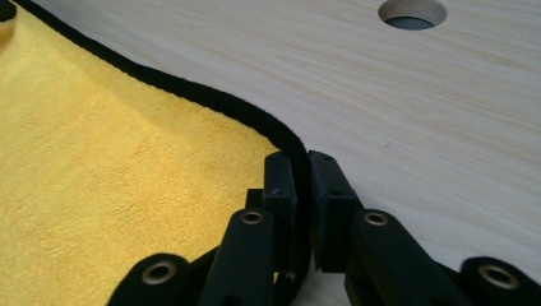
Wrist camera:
Let me know the depth of the yellow cloth at column 109, row 191. No need to be exact.
Answer: approximately 0.16 m
Say how far the surface at column 120, row 143 is from the yellow cloth at column 109, row 191. No need to be exact.
Answer: approximately 0.03 m
Which would the camera see as farther away: the surface at column 146, row 58 or the surface at column 454, row 205?
Answer: the surface at column 146, row 58
From where the camera stands, is the surface at column 465, row 251 or the surface at column 69, row 208 closer?
Answer: the surface at column 465, row 251
What depth does the camera see the surface at column 120, row 143 at? No need to be exact.
Answer: approximately 0.17 m
Camera-to-surface at column 417, row 207 range? No need to be exact.
Answer: approximately 0.13 m
